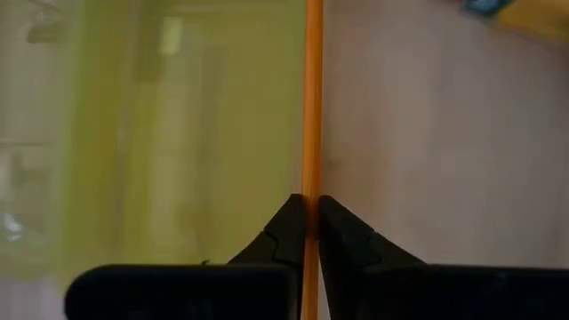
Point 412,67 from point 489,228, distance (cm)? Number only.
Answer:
10.4
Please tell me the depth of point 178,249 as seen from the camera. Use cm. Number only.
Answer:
19.7
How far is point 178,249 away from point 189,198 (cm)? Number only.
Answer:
3.6
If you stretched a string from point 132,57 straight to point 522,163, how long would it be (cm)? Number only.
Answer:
25.8
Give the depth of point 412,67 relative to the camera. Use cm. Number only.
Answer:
17.1
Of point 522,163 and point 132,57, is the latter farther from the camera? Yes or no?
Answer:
Yes
